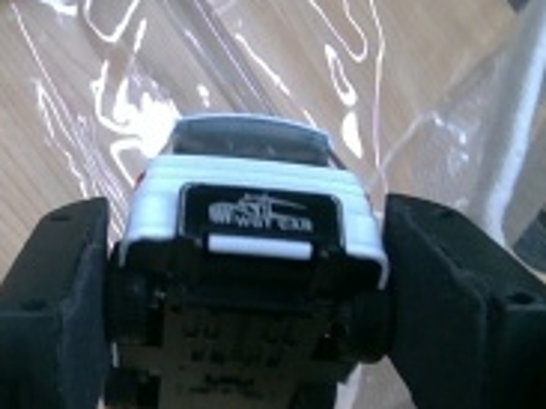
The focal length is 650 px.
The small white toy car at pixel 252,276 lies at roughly 4 inches from the camera.
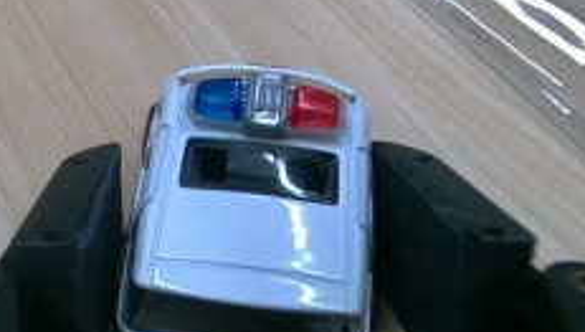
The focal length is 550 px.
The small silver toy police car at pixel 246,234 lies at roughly 3 inches from the camera.
